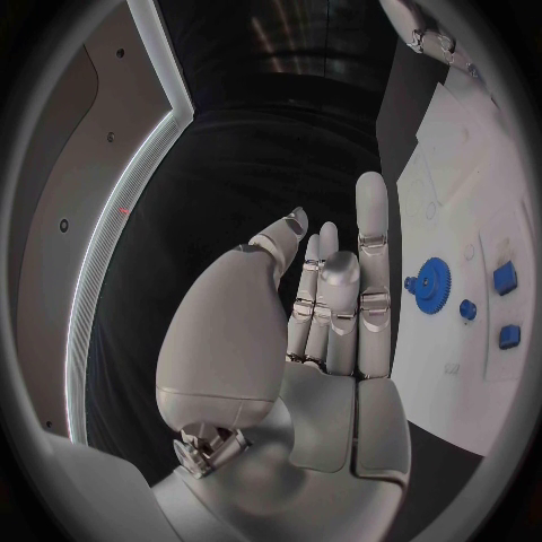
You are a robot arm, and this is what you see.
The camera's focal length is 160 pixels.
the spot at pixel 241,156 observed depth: 82 cm
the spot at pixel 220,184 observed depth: 78 cm
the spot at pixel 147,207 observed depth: 86 cm
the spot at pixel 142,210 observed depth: 87 cm
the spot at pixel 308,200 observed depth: 67 cm
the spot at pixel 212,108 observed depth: 108 cm
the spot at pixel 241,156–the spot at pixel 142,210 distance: 80 cm
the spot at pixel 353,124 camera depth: 80 cm
